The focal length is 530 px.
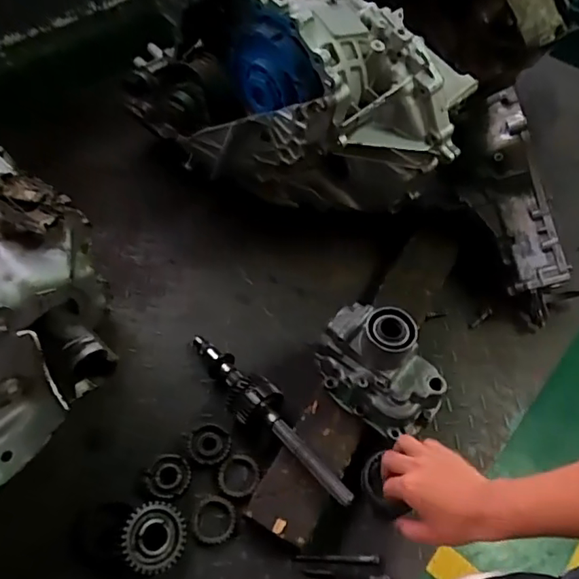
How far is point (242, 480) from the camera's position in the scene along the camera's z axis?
0.73m

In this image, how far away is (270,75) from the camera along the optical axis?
2.407ft

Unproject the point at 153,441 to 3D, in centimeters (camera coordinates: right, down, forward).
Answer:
(-19.1, 21.3, 75.0)

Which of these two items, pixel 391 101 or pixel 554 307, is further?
pixel 554 307

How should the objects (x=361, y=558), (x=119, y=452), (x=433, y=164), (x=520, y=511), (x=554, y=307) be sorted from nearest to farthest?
(x=520, y=511) < (x=361, y=558) < (x=119, y=452) < (x=433, y=164) < (x=554, y=307)

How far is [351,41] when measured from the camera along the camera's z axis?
0.70 metres

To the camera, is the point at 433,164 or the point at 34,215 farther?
the point at 433,164

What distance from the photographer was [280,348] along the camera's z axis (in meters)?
0.83

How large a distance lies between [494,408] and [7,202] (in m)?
0.71

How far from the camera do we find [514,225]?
0.89m

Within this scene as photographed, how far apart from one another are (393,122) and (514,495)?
0.51 meters

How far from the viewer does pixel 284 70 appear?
0.71 metres

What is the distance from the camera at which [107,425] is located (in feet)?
2.42

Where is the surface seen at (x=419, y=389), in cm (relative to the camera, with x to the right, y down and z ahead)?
(17.0, 13.0, 69.9)

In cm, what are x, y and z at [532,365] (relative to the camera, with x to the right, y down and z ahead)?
(38.7, 12.1, 85.2)

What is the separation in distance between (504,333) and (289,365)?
36.6 cm

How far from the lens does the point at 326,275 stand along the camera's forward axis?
94.3 cm

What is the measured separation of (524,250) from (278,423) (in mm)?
484

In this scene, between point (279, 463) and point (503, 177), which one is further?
point (503, 177)

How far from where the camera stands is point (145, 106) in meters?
1.01

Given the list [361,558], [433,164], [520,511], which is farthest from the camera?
[433,164]

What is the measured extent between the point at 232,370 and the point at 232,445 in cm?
10.5

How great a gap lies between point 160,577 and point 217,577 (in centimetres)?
6.8
